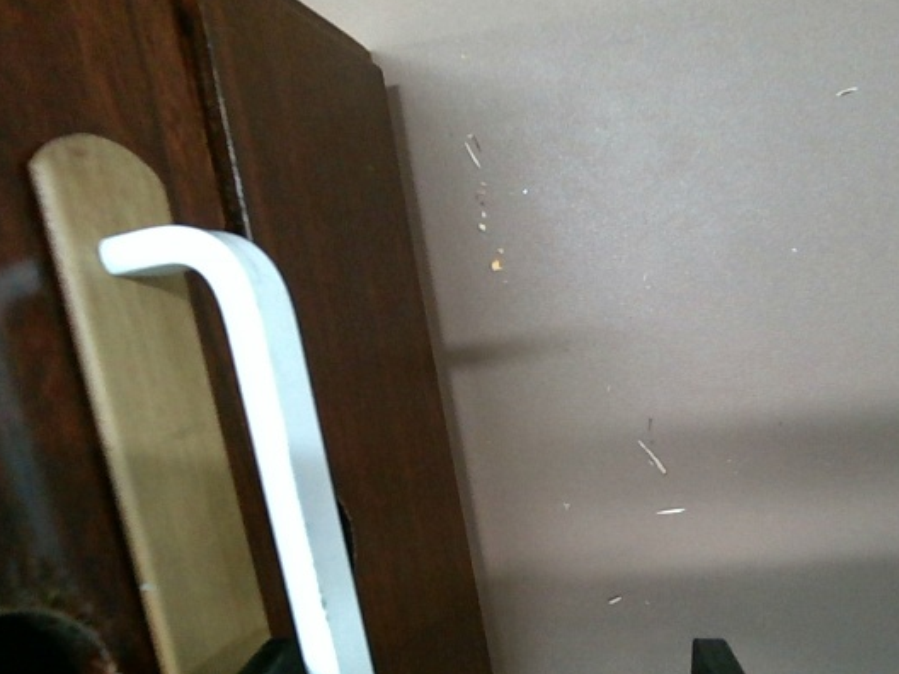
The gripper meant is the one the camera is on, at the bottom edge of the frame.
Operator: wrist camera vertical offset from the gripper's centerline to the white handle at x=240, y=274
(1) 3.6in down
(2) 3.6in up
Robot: 2
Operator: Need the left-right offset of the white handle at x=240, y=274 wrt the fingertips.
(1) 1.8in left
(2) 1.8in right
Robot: 1
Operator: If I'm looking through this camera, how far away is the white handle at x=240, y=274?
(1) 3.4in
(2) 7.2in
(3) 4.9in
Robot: 3
